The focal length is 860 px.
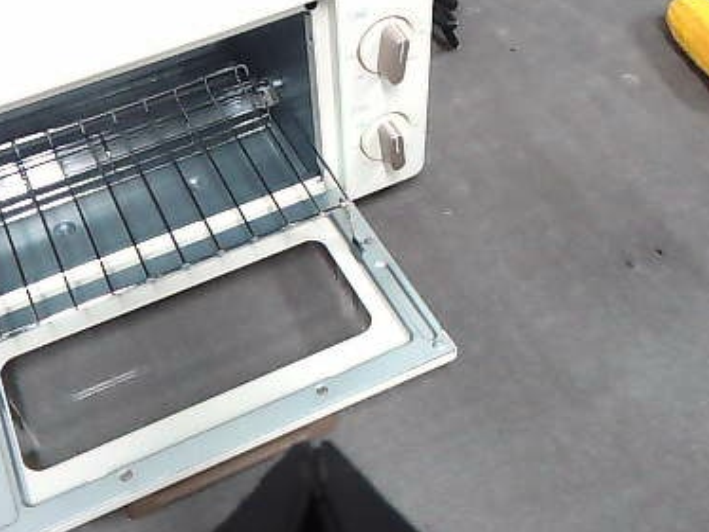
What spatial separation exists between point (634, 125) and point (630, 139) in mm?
15

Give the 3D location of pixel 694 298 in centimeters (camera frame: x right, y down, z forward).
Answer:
(22.7, 2.2, 58.9)

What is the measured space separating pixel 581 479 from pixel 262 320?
0.752 ft

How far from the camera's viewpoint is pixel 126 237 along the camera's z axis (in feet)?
1.920

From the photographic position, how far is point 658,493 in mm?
506

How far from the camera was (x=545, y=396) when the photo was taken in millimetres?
547

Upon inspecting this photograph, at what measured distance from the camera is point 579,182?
25.88 inches

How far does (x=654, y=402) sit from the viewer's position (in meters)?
0.542

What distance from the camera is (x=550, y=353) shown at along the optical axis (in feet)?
1.861

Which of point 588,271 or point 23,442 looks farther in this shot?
point 588,271

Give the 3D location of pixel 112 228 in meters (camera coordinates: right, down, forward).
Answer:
(-0.168, -0.026, 0.593)

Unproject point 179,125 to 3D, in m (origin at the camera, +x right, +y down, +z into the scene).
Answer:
(-0.133, -0.106, 0.651)

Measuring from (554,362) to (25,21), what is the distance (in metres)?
0.378

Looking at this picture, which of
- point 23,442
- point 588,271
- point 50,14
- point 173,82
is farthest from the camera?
point 173,82

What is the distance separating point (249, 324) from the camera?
0.588 m

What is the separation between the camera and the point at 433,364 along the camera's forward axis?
1.704 feet

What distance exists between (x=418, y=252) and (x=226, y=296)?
14.1 cm

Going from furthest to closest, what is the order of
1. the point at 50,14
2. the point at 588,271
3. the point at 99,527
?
1. the point at 588,271
2. the point at 99,527
3. the point at 50,14

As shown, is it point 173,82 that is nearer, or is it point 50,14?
point 50,14

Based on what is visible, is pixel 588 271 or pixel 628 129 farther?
pixel 628 129

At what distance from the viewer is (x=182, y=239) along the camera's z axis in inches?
22.78

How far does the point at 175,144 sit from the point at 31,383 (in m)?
0.204

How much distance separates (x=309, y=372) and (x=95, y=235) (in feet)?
0.611
